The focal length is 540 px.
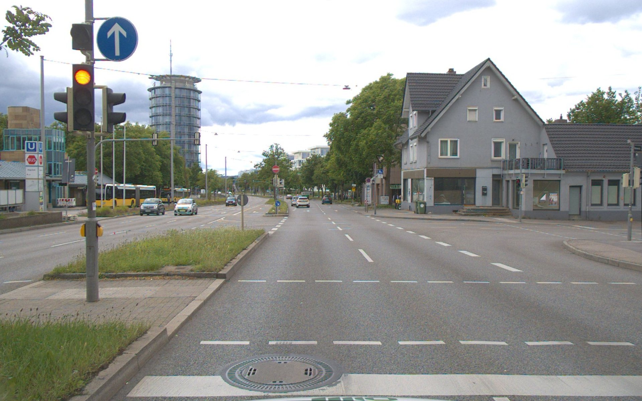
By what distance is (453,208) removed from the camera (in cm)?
4398

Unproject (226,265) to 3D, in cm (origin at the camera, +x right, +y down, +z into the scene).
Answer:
(-195, 128, 1061)

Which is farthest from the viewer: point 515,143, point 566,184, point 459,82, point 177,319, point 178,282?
point 459,82

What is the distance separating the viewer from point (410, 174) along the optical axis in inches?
1997

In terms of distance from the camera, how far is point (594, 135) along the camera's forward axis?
42677 millimetres

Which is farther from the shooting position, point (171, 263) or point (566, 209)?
point (566, 209)

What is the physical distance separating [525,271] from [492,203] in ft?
112

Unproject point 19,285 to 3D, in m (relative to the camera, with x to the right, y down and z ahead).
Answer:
(-5.24, 1.44, 9.23)

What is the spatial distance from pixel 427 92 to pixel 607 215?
17.4 meters

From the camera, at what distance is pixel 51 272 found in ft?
35.3

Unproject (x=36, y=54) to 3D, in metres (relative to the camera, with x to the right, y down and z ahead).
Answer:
(-1.94, -0.91, 3.62)

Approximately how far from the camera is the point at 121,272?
9.85m

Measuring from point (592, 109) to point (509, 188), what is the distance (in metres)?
14.5

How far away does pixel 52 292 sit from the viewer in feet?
27.8

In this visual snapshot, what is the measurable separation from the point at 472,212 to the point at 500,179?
4569 mm

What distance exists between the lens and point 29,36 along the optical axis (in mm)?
3500

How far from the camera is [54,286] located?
9063 millimetres

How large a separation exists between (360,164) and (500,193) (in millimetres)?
19732

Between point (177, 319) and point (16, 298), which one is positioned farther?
point (16, 298)

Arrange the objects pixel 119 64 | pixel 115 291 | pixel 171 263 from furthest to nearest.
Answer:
pixel 171 263, pixel 115 291, pixel 119 64

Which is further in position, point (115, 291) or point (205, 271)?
point (205, 271)

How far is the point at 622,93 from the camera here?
1948 inches

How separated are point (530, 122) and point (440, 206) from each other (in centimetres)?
983
